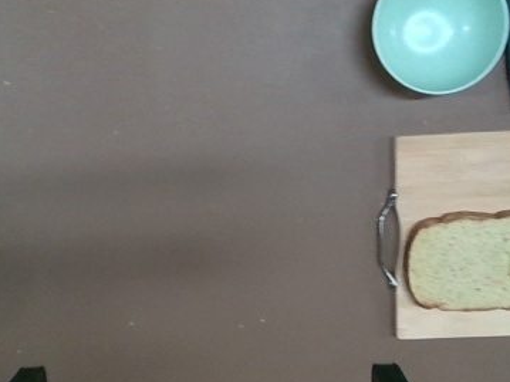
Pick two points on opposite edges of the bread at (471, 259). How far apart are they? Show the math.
Physical size ~ 11.4 cm
Edges: (471, 212), (471, 310)
Size in pixels = 310 - 212 = 98 px
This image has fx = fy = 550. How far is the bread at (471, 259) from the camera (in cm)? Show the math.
Depth = focal length * physical size / size in pixels = 550 * 11.4 / 98 = 64.0 cm
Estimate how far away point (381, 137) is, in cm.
61.1
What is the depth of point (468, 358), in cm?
64.6
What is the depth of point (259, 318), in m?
0.65
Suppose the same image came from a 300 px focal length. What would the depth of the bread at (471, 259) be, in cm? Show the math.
Depth = focal length * physical size / size in pixels = 300 * 11.4 / 98 = 34.9 cm
